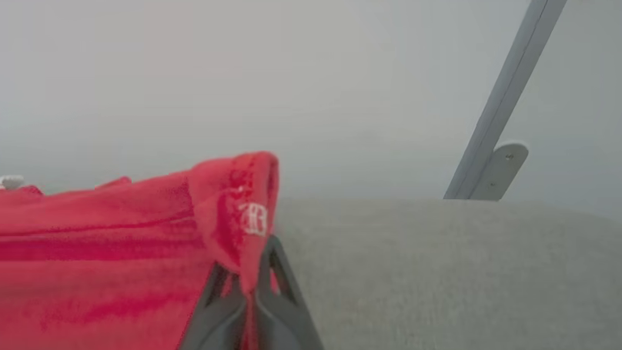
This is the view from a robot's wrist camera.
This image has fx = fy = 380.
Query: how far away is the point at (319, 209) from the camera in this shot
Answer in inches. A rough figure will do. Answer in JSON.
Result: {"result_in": 13}
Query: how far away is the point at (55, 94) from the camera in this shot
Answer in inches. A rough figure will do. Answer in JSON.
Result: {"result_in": 14}
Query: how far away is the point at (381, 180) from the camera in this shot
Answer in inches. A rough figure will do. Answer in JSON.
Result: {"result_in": 20}
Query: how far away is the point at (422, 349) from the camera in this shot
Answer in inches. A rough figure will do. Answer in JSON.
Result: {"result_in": 10}
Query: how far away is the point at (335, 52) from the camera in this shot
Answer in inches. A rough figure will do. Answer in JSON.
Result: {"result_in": 15}
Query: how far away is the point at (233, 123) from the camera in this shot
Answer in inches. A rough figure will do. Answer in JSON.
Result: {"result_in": 17}
